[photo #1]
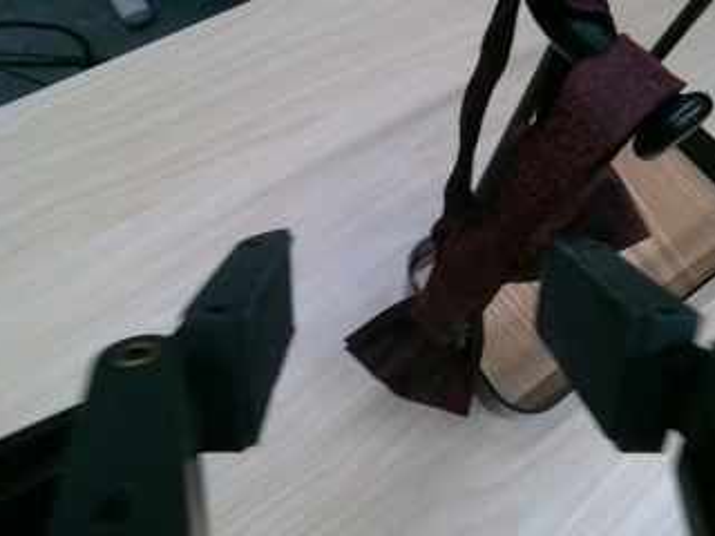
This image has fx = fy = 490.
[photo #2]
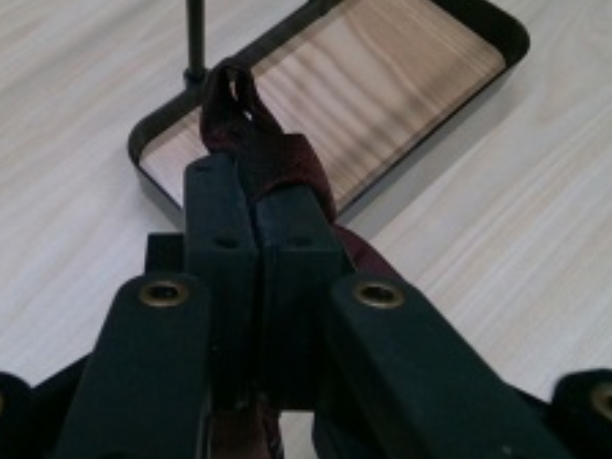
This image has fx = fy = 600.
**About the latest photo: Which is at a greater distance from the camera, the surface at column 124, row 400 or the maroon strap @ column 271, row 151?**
The maroon strap @ column 271, row 151.

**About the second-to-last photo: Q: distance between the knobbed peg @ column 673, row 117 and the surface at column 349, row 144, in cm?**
23.8 cm.

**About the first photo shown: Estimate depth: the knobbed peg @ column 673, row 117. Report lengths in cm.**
7.9 cm.

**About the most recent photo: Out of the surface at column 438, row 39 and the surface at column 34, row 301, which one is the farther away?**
The surface at column 438, row 39.

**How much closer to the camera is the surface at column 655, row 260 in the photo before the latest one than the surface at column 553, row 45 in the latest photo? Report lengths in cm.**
10.0 cm.

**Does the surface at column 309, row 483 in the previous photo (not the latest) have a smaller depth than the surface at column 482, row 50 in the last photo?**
Yes.

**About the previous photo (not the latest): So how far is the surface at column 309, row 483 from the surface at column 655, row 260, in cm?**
21.9 cm.

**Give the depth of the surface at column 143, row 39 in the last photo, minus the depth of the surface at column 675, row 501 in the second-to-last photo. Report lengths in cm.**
10.9 cm.

